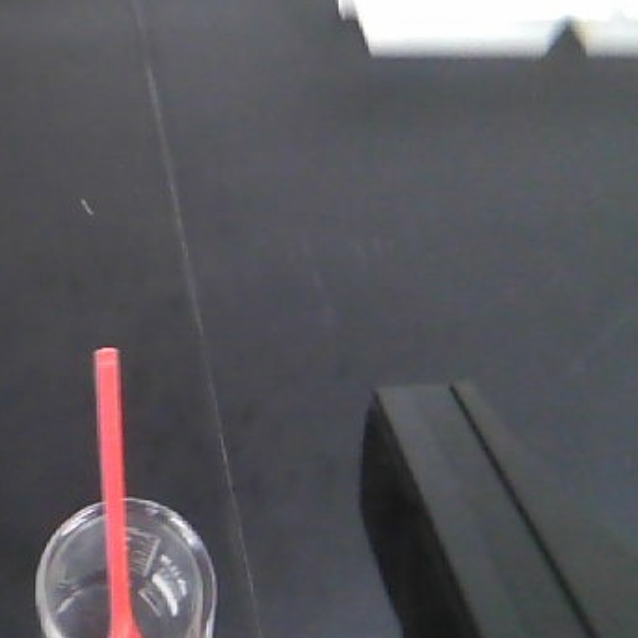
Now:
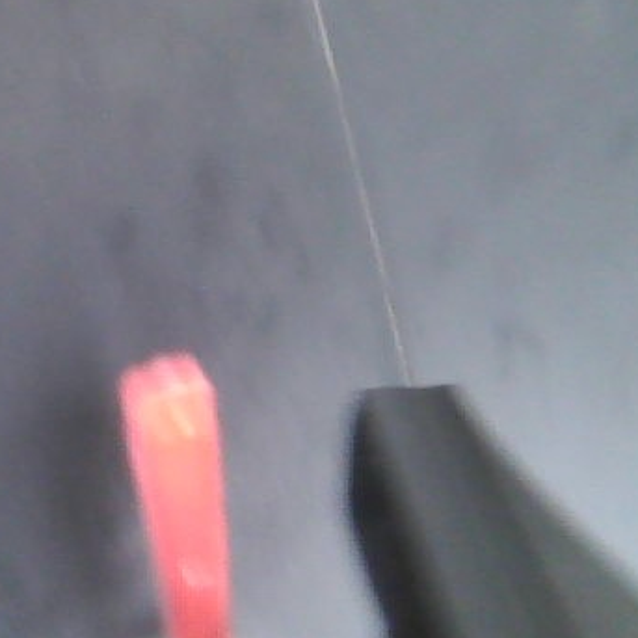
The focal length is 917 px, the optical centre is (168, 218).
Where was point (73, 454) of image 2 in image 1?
[65, 495]
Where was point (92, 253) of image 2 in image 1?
[80, 405]
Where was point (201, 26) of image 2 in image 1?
[140, 308]
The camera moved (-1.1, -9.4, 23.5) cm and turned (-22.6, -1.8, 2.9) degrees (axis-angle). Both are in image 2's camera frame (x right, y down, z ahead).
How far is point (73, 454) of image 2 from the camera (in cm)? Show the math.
Same point in image 1: (65, 495)
Lens distortion: small
Without the rotation = (65, 495) rotated by (22.6, 1.8, -2.9) degrees = (102, 129)
Parallax in y = 129 - 454 = -325 px
Pixels from centre = 129 - 218 = -89 px
Depth = (focal length * move down - pixels from centre * move ahead) / parallax = (917 * (-9.4) - (-89) * 23.5) / (-325) = (-8619.8 - (-2091.5)) / (-325) = -6528.3 / (-325) = 20.1 cm
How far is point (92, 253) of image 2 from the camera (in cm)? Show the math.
Same point in image 1: (80, 405)
Lens distortion: small
Without the rotation = (80, 405) rotated by (22.6, 1.8, -2.9) degrees = (110, 42)
Parallax in y = 42 - 253 = -211 px
Pixels from centre = 42 - 218 = -176 px
Depth = (focal length * move down - pixels from centre * move ahead) / parallax = (917 * (-9.4) - (-176) * 23.5) / (-211) = (-8619.8 - (-4136)) / (-211) = -4483.8 / (-211) = 21.3 cm
